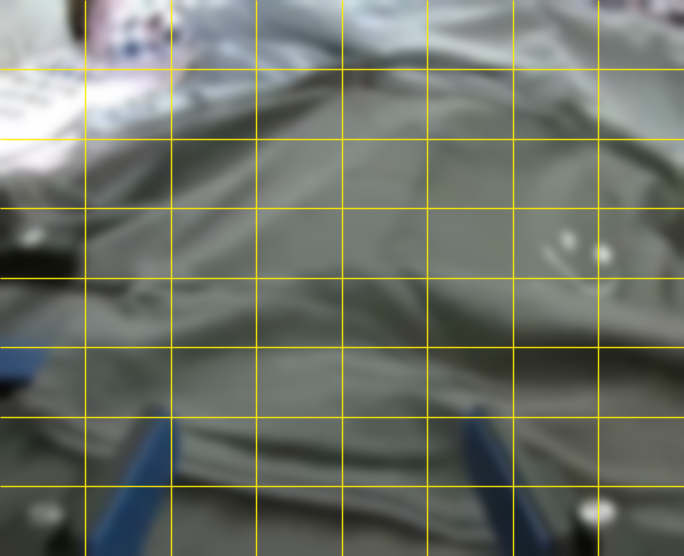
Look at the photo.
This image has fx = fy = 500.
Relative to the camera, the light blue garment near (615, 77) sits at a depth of 17.6 inches.
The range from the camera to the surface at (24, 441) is 6.4 inches.
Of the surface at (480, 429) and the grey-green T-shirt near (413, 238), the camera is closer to the surface at (480, 429).
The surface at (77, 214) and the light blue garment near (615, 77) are 20.6 inches apart.
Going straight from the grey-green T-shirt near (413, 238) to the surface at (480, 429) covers 6.9 inches.
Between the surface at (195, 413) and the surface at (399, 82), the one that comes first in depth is the surface at (195, 413).
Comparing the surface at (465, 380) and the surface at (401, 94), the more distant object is the surface at (401, 94).
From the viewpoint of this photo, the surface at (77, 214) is 11.2 inches away.
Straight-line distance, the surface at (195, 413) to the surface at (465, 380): 4.2 inches.
